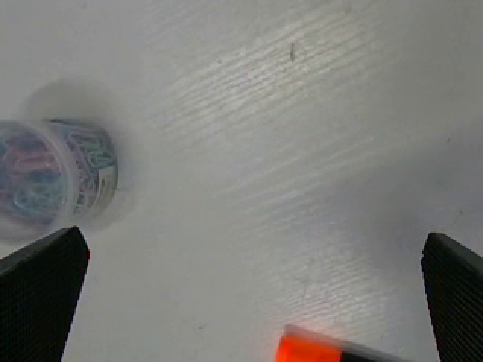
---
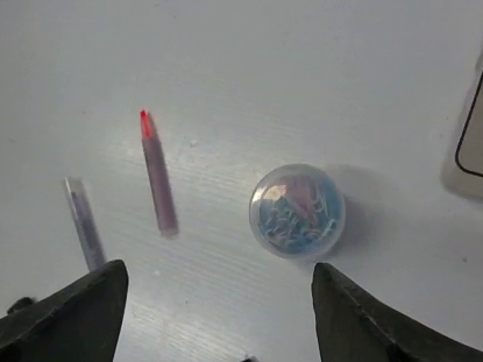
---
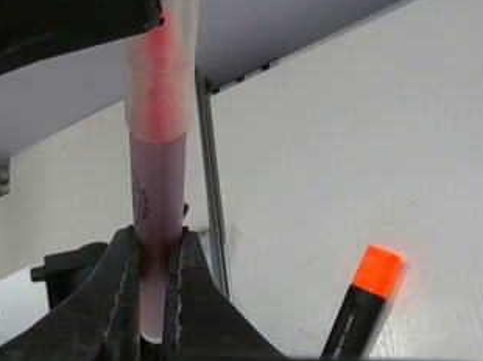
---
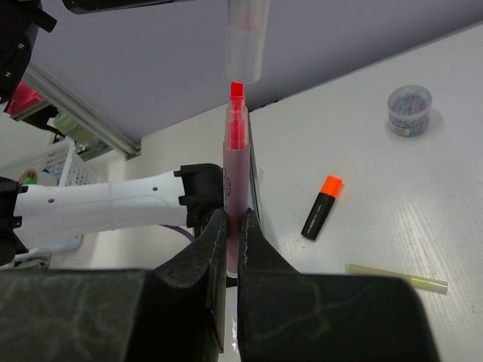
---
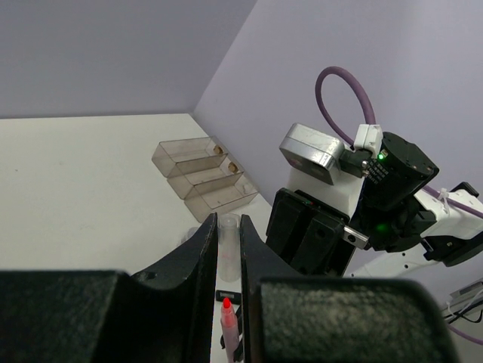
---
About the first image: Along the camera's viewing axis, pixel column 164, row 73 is 311 mm out.
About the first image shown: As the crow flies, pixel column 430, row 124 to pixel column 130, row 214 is 164 mm.
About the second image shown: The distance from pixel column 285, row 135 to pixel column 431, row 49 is 116 mm.
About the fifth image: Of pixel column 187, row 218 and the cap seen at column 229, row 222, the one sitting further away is pixel column 187, row 218.
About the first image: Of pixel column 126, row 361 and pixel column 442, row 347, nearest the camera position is pixel column 442, row 347.
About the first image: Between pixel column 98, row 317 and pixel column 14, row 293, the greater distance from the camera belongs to pixel column 98, row 317.
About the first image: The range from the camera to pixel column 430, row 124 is 281 mm.
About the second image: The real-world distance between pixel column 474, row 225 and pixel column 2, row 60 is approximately 423 mm.
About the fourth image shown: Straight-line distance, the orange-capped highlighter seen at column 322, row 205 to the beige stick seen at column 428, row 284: 168 mm.
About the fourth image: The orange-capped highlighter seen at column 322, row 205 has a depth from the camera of 456 mm.
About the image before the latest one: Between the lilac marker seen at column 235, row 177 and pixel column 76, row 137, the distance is 759 mm.
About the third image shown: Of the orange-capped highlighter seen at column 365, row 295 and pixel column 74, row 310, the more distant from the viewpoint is the orange-capped highlighter seen at column 365, row 295.
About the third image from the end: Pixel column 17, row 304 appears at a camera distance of 384 mm.
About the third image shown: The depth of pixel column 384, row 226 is 471 mm.
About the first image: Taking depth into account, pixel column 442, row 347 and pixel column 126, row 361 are 245 mm apart.
